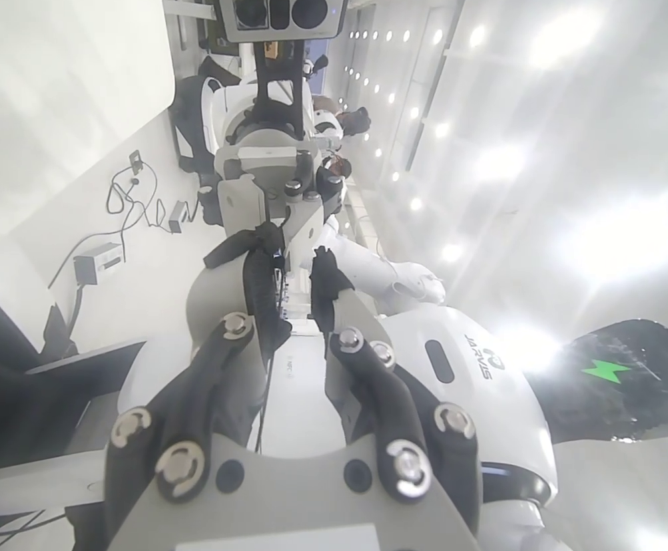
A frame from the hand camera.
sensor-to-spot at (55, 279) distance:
103 cm
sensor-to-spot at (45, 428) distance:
54 cm
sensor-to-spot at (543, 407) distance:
54 cm
